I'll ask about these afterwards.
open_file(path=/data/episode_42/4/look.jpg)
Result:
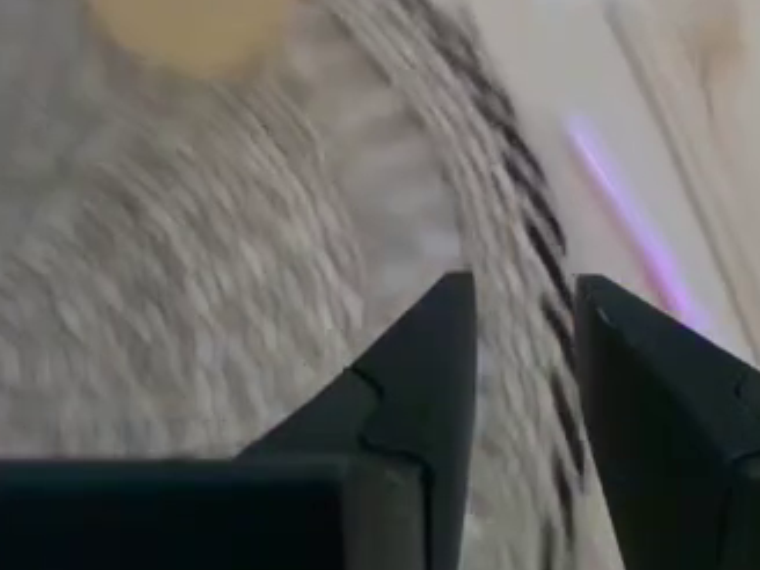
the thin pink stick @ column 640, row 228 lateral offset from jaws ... 5.0 cm right
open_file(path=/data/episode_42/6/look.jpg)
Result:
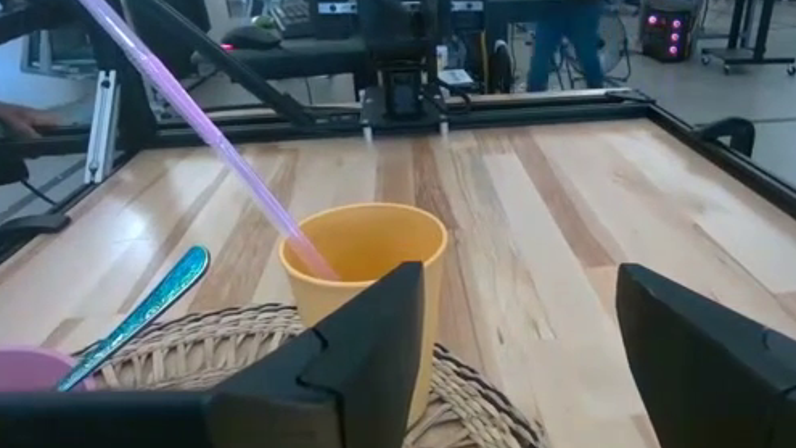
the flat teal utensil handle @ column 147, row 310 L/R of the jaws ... left
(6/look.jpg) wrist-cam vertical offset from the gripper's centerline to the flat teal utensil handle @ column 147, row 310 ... 7.0 cm down
